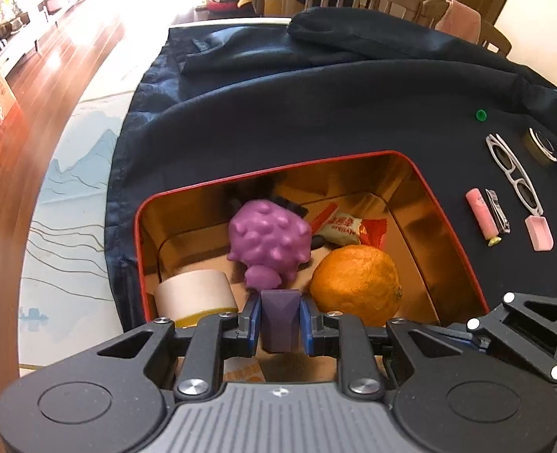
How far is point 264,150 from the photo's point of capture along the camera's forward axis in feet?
0.829

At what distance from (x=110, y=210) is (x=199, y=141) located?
9.6 cm

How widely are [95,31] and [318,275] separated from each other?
296.7 cm

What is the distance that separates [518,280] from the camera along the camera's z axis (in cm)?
22.3

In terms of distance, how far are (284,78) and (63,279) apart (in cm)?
25.9

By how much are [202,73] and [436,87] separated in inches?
11.36

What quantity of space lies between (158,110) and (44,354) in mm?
250

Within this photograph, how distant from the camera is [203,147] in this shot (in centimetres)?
24.3

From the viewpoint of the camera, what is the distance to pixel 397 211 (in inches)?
8.46

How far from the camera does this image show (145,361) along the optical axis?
2.69 inches

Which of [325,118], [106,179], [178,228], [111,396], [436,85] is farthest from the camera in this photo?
[436,85]

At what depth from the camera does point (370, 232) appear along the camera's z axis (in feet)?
0.639

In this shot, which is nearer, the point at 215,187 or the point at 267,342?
the point at 267,342

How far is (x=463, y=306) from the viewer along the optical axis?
0.533 feet

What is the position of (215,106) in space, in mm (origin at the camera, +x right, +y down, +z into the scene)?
(-55, -107, 240)

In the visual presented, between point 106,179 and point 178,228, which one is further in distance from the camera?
point 106,179

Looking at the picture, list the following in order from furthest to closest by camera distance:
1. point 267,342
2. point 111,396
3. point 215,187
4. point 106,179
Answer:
point 106,179
point 215,187
point 267,342
point 111,396

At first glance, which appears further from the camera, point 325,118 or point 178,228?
point 325,118

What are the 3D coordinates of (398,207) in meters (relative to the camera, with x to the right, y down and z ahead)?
(0.092, -0.015, 0.212)

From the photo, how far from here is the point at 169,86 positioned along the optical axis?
0.939 ft

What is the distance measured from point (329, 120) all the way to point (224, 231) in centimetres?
15.8

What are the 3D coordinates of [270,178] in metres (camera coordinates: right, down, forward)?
(-0.005, -0.029, 0.176)

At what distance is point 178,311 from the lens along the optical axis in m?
0.136
